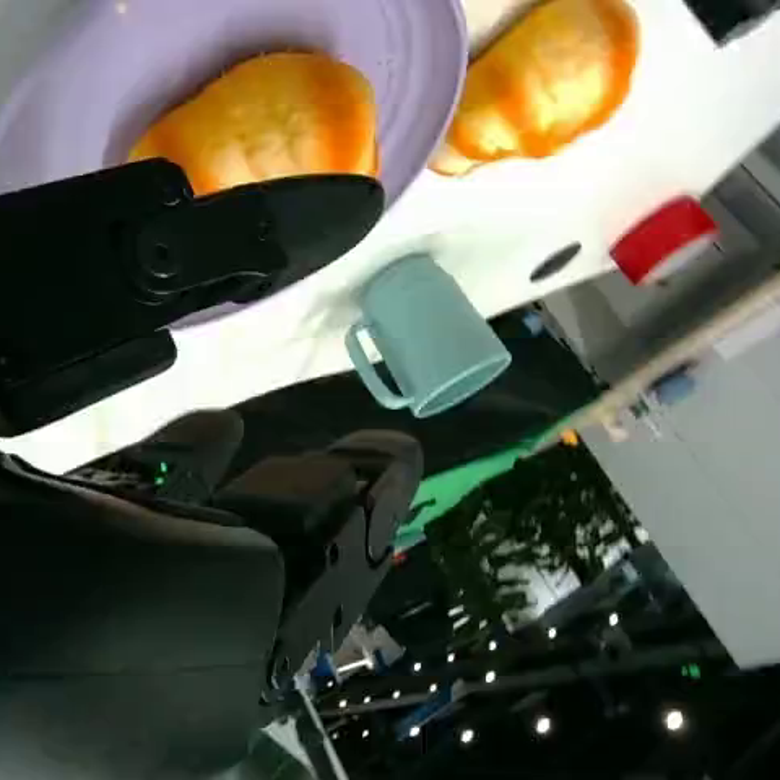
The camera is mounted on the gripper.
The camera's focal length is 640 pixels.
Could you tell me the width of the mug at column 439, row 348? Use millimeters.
Around 91 mm, I'd say.

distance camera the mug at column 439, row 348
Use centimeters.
Approximately 42.0 cm.

